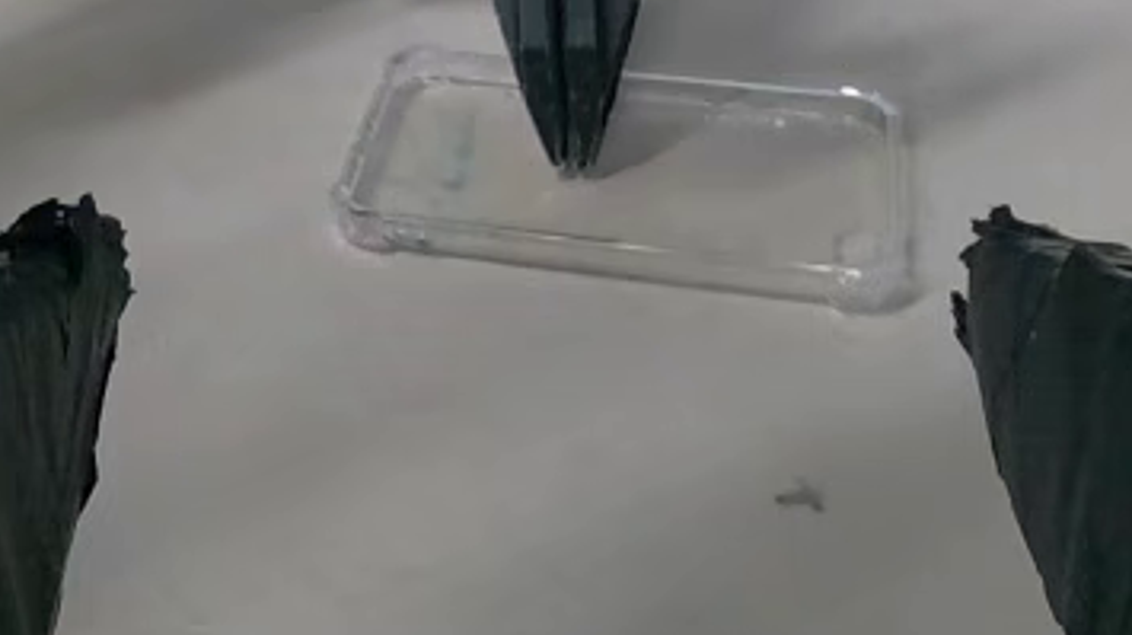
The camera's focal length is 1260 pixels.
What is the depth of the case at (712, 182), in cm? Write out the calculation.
Actual size ≈ 12.6 cm
Edge pixels: (355, 137), (915, 208)
Size in the image = √((915 − 355)² + (208 − 137)²) = 564 px
Distance from the camera = focal length × actual size ÷ size in the image = 1260 × 12.6 ÷ 564 = 28.1 cm
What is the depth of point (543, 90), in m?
0.281
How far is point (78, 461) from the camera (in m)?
0.095
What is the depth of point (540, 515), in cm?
22.7
